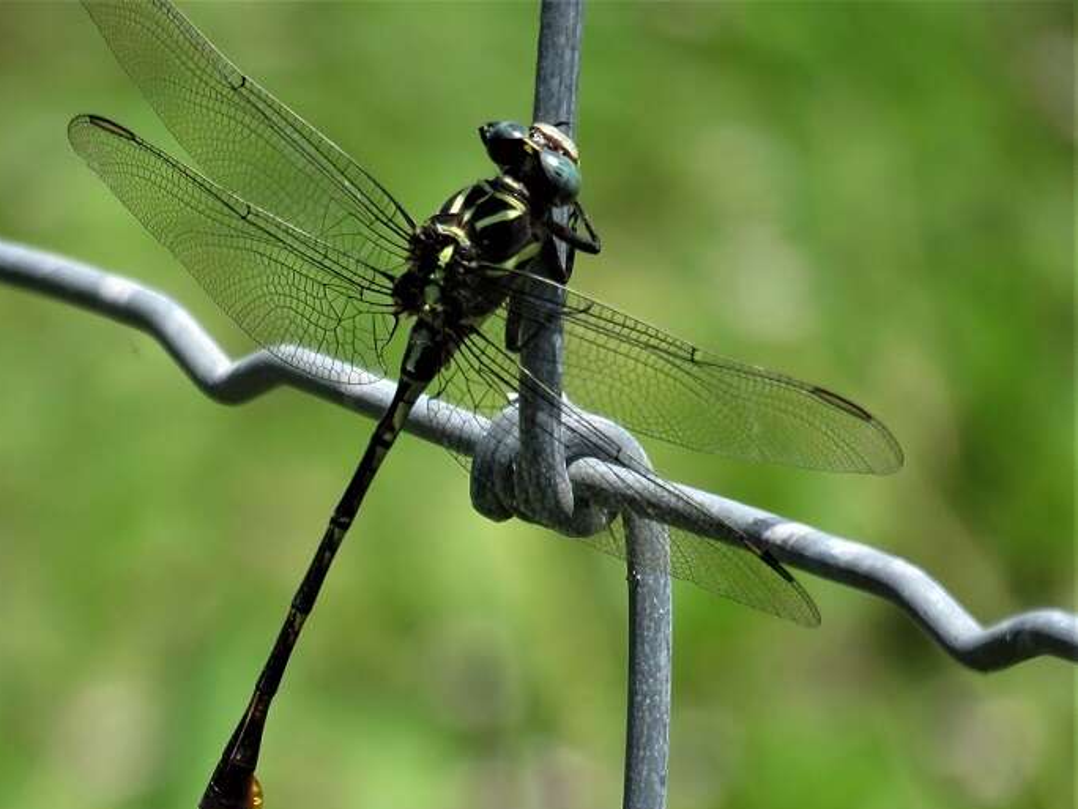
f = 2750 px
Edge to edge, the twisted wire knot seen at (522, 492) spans 1.2 cm.
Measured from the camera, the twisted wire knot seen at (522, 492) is 18.6 cm away.
